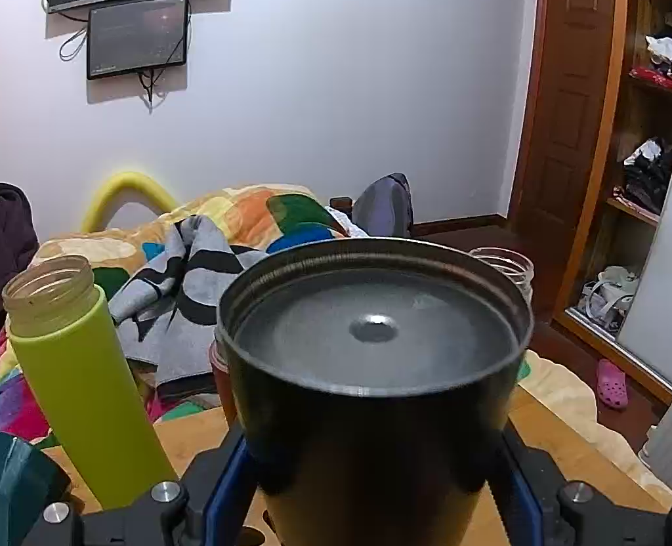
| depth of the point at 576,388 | 0.47 m |
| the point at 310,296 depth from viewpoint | 0.10 m |
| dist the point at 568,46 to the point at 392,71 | 1.05 m |
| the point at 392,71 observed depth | 1.78 m |
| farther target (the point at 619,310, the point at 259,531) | the point at 619,310 |
